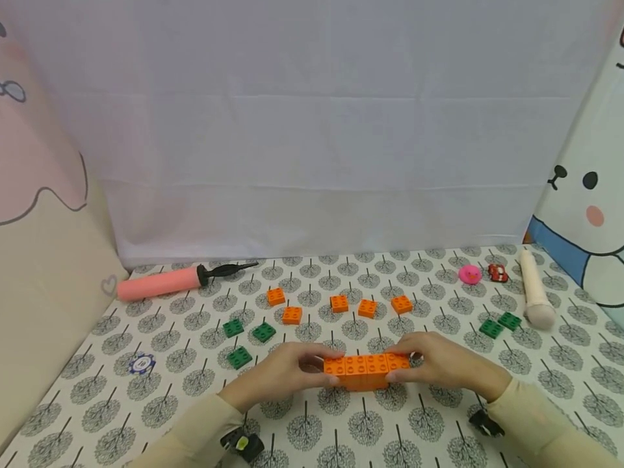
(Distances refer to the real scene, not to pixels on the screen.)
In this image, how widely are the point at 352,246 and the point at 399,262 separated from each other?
0.122m

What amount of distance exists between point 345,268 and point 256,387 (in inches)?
14.58

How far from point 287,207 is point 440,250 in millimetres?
390

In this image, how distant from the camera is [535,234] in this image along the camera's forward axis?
727 millimetres

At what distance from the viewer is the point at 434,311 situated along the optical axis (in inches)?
23.48

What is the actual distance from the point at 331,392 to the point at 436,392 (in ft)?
0.545

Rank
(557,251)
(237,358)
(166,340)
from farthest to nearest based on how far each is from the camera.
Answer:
(557,251) → (166,340) → (237,358)

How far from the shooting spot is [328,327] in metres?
0.591

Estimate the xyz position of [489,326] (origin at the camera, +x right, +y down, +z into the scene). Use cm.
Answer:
(33.0, 19.1, 54.7)

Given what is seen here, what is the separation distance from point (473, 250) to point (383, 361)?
43.3cm

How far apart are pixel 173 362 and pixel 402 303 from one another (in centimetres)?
42.9

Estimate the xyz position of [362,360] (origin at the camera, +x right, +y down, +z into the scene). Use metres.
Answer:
(0.076, 0.211, 0.461)

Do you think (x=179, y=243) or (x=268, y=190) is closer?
(x=268, y=190)

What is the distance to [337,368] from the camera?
0.454 meters

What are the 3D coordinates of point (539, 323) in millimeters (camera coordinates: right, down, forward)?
(412, 180, 523)

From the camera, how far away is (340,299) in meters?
0.625

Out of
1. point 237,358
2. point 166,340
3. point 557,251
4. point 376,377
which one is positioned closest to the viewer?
point 376,377

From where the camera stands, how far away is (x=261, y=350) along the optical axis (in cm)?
57.0

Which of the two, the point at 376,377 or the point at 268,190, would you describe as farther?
the point at 268,190

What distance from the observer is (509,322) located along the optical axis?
549 mm

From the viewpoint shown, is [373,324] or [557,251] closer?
[373,324]

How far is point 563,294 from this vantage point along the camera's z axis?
59.2 centimetres

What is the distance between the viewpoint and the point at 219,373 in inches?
21.20
